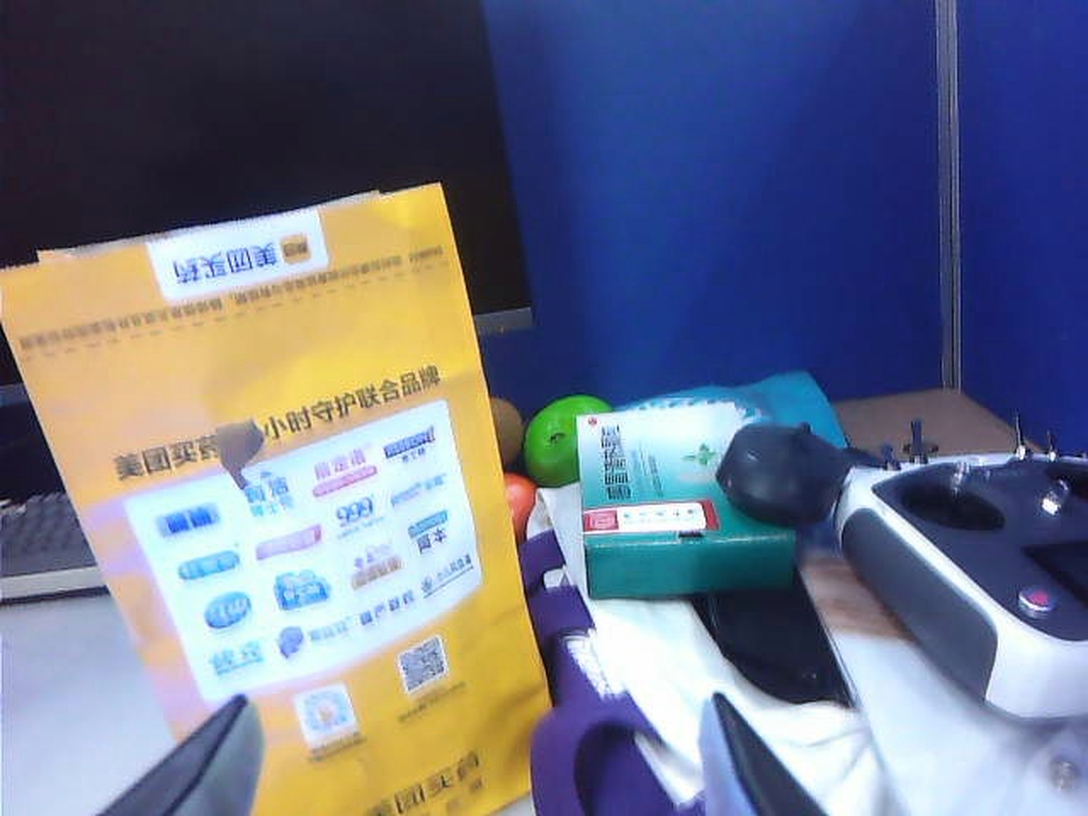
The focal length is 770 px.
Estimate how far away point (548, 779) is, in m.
0.321
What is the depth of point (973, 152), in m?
0.635
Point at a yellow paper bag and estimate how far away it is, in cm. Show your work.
Location: (327, 577)
Edge pixels: (101, 566), (501, 485)
Apparent size = √((501 - 101)² + (566 - 485)²) = 408 px
Physical size ≈ 14.8 cm
Distance from the camera = focal length · physical size / apparent size = 770 · 14.8 / 408 = 27.9 cm
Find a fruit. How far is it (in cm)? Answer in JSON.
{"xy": [553, 429], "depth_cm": 56.7}
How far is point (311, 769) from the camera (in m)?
0.304
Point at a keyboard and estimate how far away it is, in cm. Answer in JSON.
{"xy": [46, 560], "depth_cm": 65.6}
